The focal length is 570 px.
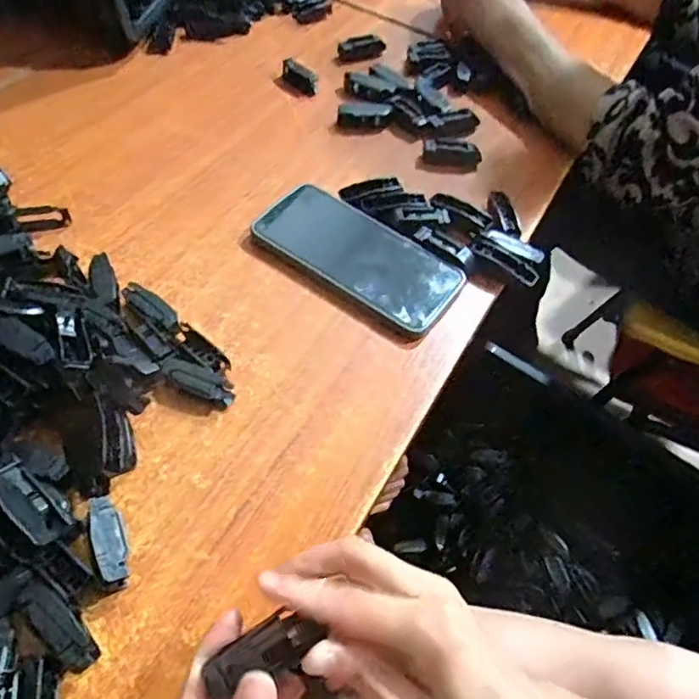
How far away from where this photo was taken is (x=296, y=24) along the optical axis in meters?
0.65

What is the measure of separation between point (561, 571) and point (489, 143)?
20.96 inches

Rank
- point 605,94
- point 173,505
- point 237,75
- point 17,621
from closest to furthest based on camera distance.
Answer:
point 17,621 < point 173,505 < point 605,94 < point 237,75

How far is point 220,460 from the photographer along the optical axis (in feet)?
1.17

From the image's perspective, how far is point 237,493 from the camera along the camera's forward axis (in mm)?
343

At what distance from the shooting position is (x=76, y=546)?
0.31 metres

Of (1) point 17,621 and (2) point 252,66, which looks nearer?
(1) point 17,621

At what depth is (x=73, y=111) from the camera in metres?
0.54

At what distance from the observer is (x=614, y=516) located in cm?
75.0

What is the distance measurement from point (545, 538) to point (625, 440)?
16.3 centimetres

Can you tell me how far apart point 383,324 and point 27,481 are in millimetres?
250

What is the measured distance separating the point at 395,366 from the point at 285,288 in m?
0.11

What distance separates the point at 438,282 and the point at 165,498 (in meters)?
0.25

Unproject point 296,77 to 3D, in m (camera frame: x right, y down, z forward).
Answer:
(-0.055, -0.282, 0.591)

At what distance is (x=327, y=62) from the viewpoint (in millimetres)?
613

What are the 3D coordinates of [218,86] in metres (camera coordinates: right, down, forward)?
(-0.135, -0.270, 0.587)

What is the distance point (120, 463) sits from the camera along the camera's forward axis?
328 mm

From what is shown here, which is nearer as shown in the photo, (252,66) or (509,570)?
(252,66)

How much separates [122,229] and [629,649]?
474 millimetres

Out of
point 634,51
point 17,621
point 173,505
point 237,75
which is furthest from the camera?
point 634,51

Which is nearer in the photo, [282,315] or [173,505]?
[173,505]

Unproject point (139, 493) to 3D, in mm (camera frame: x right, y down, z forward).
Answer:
(-125, 85, 339)

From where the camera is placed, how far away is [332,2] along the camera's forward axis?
695mm
